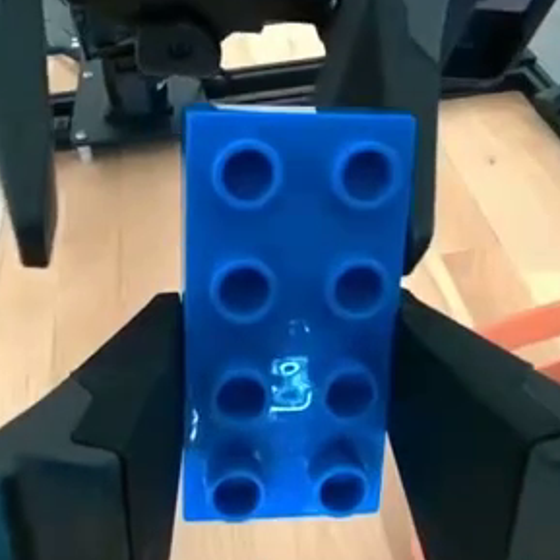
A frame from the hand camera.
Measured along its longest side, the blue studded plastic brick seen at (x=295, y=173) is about 2.4 in.
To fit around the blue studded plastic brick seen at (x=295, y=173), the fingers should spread 1.2 in.
